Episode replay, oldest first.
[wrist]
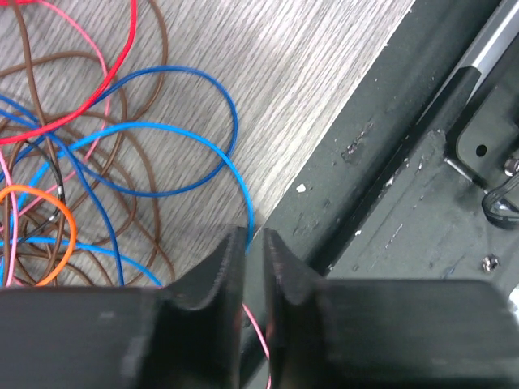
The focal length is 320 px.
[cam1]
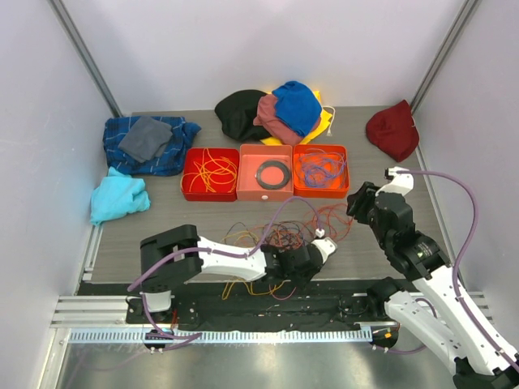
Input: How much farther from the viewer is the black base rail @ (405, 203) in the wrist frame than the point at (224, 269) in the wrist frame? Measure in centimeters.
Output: around 7.3 centimeters
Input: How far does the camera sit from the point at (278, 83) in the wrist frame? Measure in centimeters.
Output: around 14.2 centimeters
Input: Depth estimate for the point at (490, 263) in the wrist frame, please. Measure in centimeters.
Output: around 17.5 centimeters
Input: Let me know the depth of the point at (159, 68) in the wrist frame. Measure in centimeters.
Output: around 12.3 centimeters
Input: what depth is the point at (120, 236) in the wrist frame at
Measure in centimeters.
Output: around 14.3 centimeters
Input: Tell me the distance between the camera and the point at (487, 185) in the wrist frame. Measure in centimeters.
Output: around 16.3 centimeters
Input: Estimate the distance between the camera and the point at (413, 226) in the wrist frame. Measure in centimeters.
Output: around 16.7 centimeters
